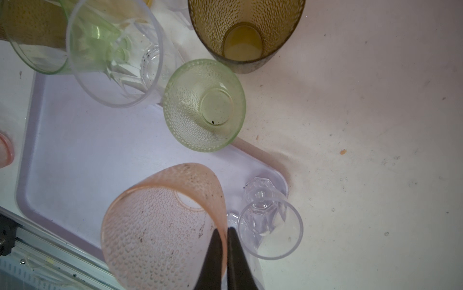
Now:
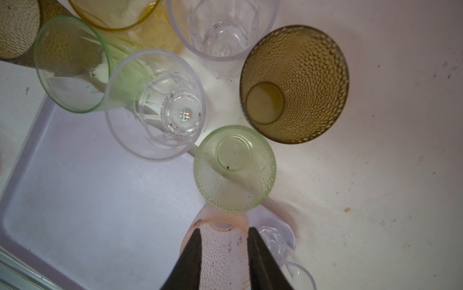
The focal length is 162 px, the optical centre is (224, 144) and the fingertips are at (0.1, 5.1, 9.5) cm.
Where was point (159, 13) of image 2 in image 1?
out of view
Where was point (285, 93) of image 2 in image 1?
[262, 30]
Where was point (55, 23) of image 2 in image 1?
out of view
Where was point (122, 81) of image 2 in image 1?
[84, 34]
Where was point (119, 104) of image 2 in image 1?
[90, 64]
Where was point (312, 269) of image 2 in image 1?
[310, 216]
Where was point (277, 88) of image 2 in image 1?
[254, 28]
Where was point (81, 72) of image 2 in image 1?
[56, 41]
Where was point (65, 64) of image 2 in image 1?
[38, 33]
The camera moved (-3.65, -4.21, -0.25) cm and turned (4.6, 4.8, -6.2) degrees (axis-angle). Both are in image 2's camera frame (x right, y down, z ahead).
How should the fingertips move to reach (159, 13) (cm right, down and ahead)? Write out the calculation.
Same point in image 1: out of view, so can't triangulate
Estimated depth ≈ 13.3 cm
Right of the camera ≈ -5.3 cm
Down from the camera ≈ -10.1 cm
Offset = (right, down, depth) - fingertips = (-5.3, -10.1, 13.3) - (0.1, 5.1, 9.5) = (-5.4, -15.2, 3.8) cm
Would the fingertips close on that exact spot? no
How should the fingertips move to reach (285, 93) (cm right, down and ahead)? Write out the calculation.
Same point in image 1: (262, 30)
Lens distortion: small, but non-square pixels can throw off triangulation
Estimated depth ≈ 20.1 cm
Right of the camera ≈ 7.6 cm
Down from the camera ≈ -6.0 cm
Offset = (right, down, depth) - fingertips = (7.6, -6.0, 20.1) - (0.1, 5.1, 9.5) = (7.5, -11.1, 10.6) cm
Would the fingertips close on that exact spot? no
